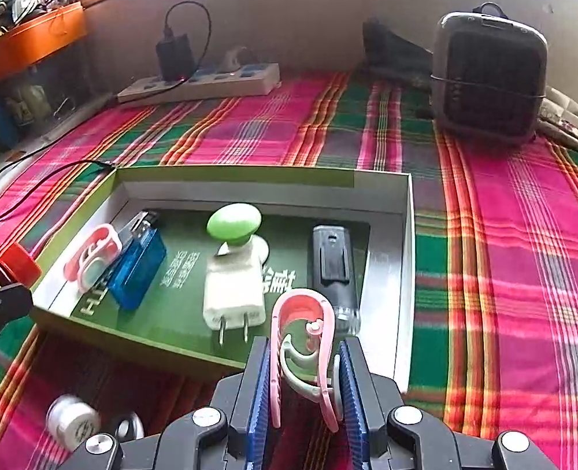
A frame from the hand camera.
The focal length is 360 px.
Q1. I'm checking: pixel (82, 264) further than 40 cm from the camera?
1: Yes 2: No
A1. 2

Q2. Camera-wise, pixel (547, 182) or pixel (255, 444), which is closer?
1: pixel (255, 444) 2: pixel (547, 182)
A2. 1

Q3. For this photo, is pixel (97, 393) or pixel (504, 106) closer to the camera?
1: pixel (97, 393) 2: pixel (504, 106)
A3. 1

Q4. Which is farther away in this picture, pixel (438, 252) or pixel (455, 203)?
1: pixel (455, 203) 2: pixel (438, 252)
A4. 1

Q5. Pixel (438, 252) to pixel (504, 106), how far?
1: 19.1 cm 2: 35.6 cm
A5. 1

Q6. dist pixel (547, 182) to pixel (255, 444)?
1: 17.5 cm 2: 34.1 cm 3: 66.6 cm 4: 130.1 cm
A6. 2

